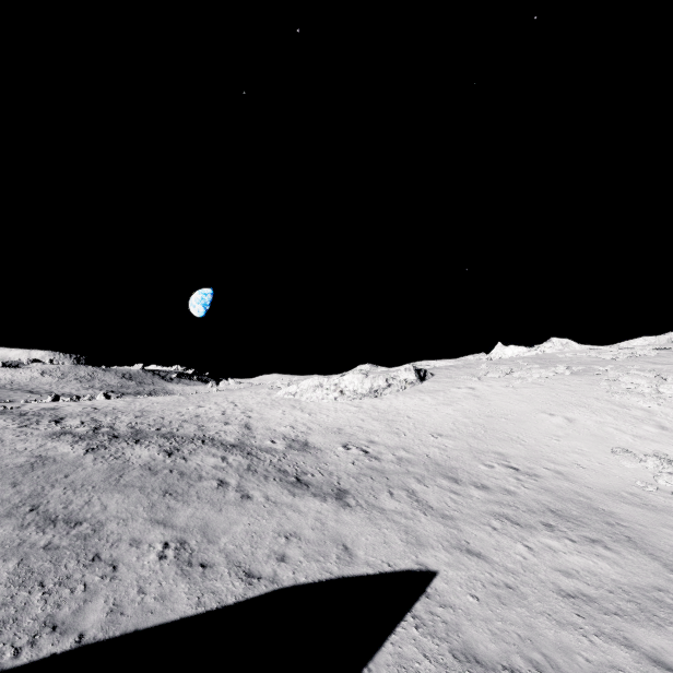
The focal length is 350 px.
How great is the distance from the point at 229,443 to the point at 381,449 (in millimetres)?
8929

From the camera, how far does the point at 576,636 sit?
775cm

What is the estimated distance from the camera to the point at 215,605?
789 centimetres

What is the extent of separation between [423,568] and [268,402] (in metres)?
26.6

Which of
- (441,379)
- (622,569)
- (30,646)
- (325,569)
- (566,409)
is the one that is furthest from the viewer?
(441,379)

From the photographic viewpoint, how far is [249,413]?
30.1 m

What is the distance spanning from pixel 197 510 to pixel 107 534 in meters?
2.65

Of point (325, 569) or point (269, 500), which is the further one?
point (269, 500)

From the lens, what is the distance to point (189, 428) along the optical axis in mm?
24001

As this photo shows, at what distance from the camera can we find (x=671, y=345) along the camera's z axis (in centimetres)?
3910

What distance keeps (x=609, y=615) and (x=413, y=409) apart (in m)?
19.6

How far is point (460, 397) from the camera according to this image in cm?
2941

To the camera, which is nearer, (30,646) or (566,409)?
(30,646)

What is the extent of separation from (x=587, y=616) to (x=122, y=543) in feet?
40.1

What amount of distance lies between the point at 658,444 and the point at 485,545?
1499 centimetres

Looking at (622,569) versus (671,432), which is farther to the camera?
(671,432)

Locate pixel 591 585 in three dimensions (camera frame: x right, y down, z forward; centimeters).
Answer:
(710, 696, 957)

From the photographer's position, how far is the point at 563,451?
746 inches

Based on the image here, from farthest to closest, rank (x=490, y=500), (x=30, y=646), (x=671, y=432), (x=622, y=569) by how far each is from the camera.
1. (x=671, y=432)
2. (x=490, y=500)
3. (x=622, y=569)
4. (x=30, y=646)

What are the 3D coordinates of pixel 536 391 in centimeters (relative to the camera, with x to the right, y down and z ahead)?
(1630, 463, 2817)

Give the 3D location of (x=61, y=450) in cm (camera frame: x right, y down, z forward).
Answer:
(-1325, 560, 1695)

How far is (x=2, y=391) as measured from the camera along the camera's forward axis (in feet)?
243

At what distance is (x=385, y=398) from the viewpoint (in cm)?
3189
